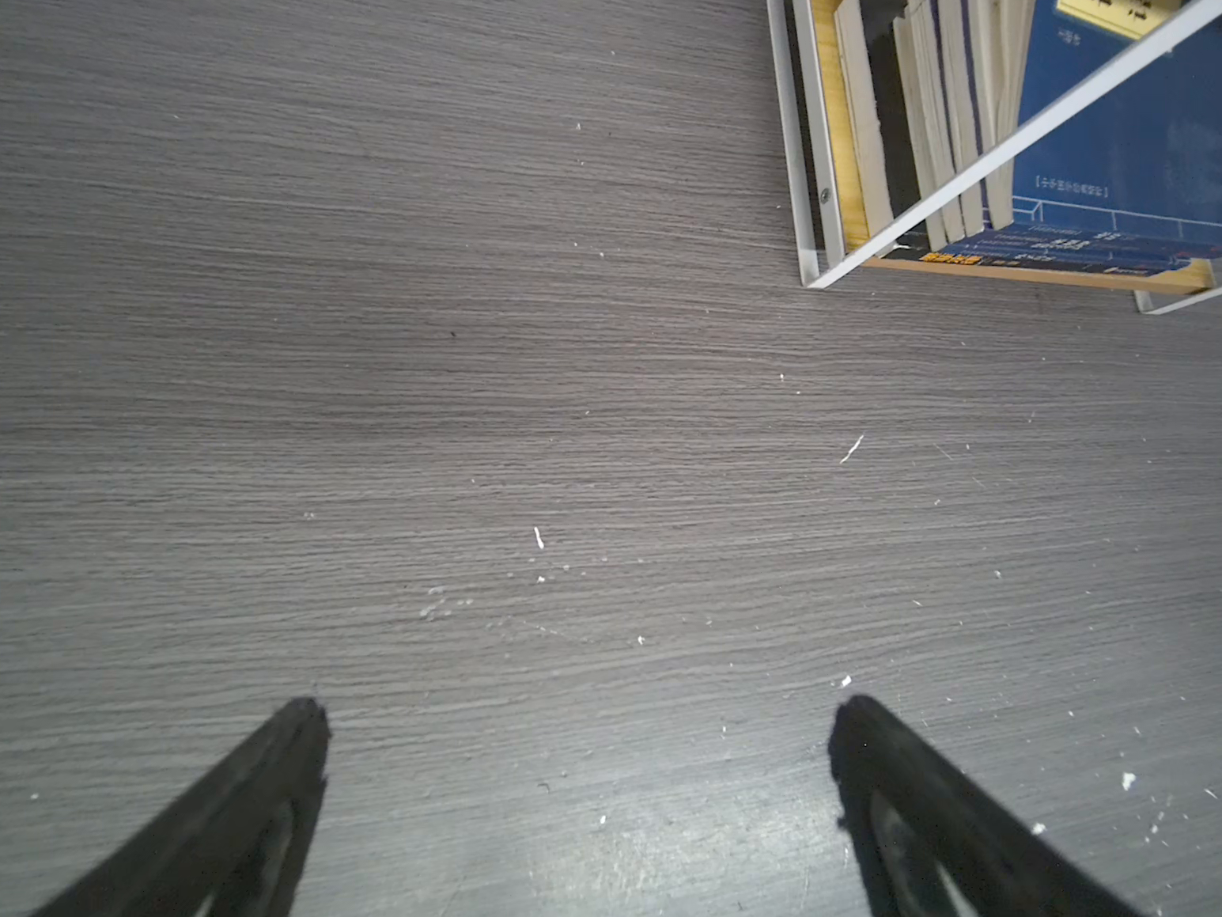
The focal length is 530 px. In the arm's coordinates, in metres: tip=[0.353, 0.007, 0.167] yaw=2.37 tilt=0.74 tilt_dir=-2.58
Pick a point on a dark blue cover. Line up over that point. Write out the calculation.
Dark blue cover: pixel (1145, 173)
Where the gripper would land: (498, 637)
Error right in the image ≈ 0.315 m
Error up in the image ≈ 0.212 m
Image right, in the arm's axes = (cos(yaw), sin(yaw)) = (cos(2.37), sin(2.37)) = (-0.717, 0.697)
Image up, in the arm's axes = (-sin(yaw), cos(yaw)) = (-0.697, -0.717)
Move = error right * image right + error up * image up = 0.315 * (-0.717, 0.697) + 0.212 * (-0.697, -0.717) = (-0.374, 0.068) m
Target = tip + move = (0.353, 0.007) + (-0.374, 0.068) = (-0.021, 0.075) m
Distance to move = sqrt((-0.374)^2 + 0.068^2) = 0.380 m
Lined up before moving (within 0.02 m)? 0.380 >= 0.02, so no
